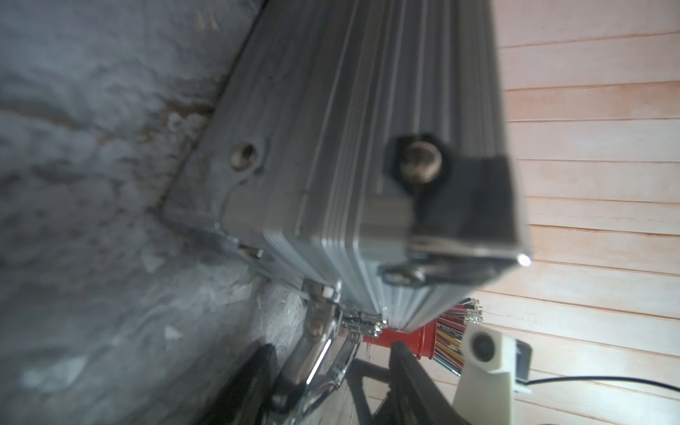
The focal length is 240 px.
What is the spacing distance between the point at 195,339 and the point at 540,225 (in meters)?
0.59

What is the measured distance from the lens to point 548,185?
0.45 m

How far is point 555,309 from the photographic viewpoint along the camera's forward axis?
0.47 m

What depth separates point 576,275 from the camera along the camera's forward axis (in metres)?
0.45

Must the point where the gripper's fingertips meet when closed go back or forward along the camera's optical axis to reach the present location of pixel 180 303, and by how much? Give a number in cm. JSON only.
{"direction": "back", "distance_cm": 4.0}

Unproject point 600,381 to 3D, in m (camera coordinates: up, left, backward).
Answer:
(-0.287, -0.503, -0.447)

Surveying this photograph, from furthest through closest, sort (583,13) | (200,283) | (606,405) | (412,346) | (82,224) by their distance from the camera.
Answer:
(606,405)
(583,13)
(412,346)
(200,283)
(82,224)

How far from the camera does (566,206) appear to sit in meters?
0.45

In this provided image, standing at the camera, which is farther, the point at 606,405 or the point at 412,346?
the point at 606,405

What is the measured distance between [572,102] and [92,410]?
65.3 centimetres

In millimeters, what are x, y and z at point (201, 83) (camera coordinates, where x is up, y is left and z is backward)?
(30, 31, -56)

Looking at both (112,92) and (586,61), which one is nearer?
(112,92)

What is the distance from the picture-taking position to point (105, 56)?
0.04 meters

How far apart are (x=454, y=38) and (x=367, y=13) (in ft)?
0.08

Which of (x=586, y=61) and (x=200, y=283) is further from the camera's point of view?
(x=586, y=61)

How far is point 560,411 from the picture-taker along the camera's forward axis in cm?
47.5

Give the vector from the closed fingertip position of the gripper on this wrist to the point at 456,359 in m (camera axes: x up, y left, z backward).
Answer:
(-0.149, -0.184, -0.262)

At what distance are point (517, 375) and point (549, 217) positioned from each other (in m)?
0.40

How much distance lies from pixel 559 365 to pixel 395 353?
2.019 ft

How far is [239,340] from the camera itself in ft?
0.26

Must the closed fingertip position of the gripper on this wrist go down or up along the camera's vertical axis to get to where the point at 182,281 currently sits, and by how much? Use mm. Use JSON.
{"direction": "up", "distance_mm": 37}

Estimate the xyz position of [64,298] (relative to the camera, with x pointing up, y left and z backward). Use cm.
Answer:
(-1.1, 4.1, -3.6)

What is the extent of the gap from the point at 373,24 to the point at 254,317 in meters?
0.09

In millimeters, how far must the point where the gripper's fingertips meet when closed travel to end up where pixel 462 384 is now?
181

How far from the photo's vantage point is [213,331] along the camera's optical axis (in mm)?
66

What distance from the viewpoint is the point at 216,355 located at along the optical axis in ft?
0.22

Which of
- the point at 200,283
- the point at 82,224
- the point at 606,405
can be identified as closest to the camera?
the point at 82,224
